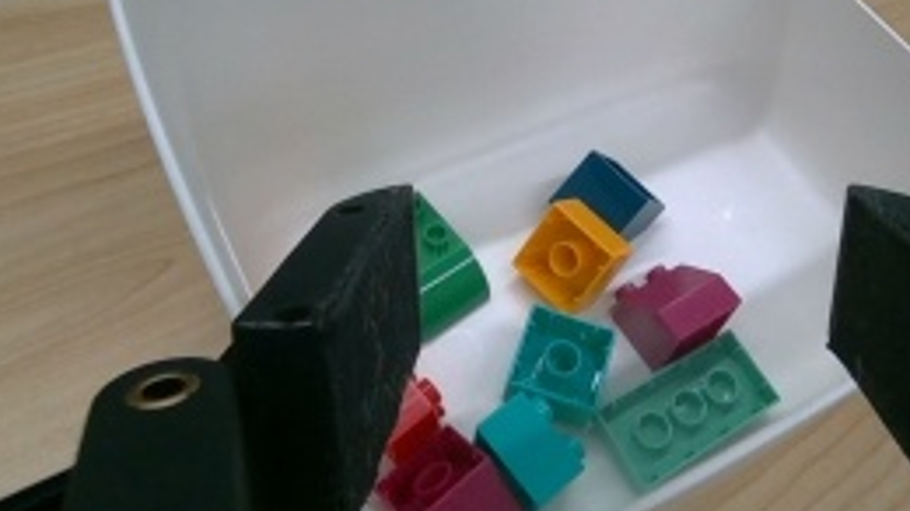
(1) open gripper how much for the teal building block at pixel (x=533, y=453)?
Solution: 0.8 inches
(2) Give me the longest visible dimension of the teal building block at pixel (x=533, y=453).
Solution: 1.2 inches end to end.
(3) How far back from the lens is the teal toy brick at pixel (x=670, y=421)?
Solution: Close to 10.4 inches.
